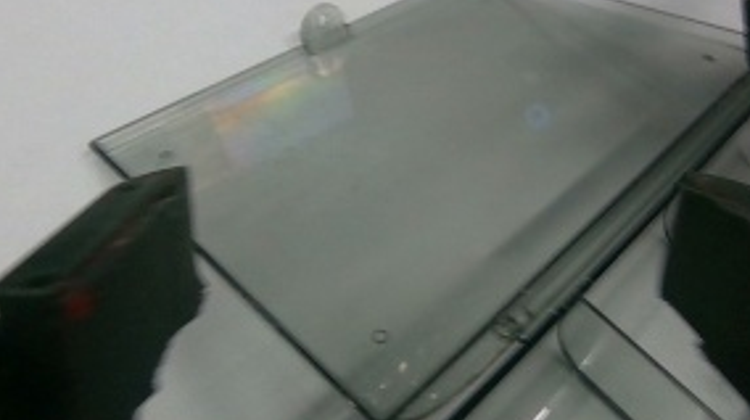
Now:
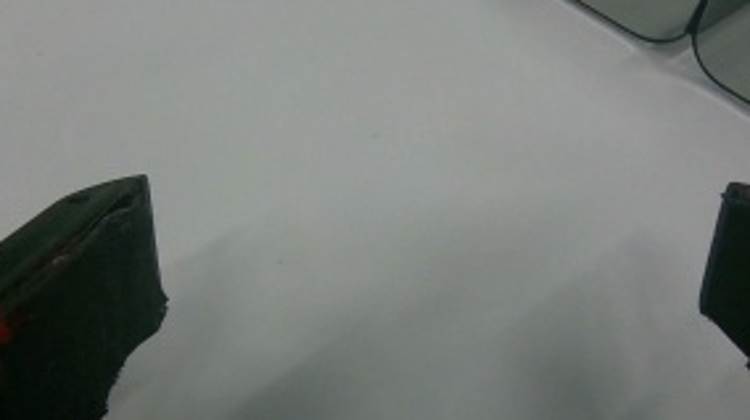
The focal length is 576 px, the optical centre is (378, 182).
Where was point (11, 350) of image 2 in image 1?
on the gripper
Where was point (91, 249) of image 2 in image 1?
on the gripper
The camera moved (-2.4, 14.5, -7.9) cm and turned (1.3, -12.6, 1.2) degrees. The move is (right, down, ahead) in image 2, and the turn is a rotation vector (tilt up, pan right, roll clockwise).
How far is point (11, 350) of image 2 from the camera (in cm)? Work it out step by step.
In image 1: it moves with the camera, so can't triangulate
Depth by eye ≈ 5.9 cm
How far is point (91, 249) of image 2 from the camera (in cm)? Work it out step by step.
In image 1: it moves with the camera, so can't triangulate
Depth by eye ≈ 7.2 cm
